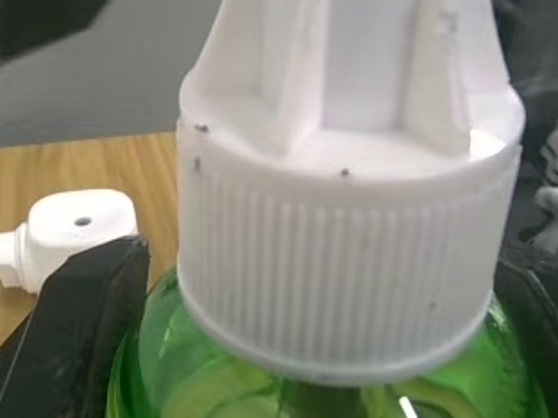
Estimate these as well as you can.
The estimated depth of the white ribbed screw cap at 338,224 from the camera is 5cm.
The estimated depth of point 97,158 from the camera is 50cm.
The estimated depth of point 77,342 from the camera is 7cm.
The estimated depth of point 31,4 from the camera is 10cm.
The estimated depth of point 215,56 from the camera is 6cm.
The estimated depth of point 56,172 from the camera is 48cm.
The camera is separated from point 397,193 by 5cm.
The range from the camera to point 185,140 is 6cm.
